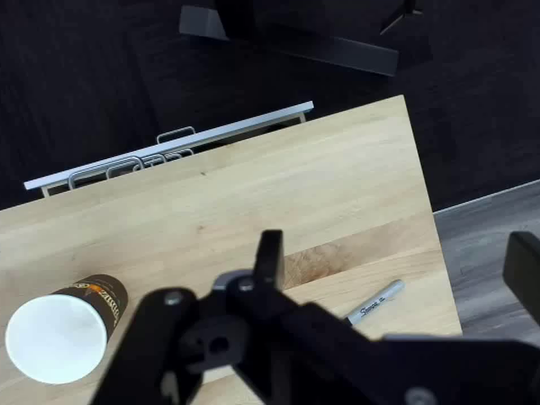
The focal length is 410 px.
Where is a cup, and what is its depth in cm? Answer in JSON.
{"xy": [107, 293], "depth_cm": 44.8}
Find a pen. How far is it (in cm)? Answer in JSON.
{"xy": [374, 302], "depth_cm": 53.5}
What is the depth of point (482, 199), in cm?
153.3
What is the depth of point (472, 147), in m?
1.496
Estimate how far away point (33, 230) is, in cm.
48.0
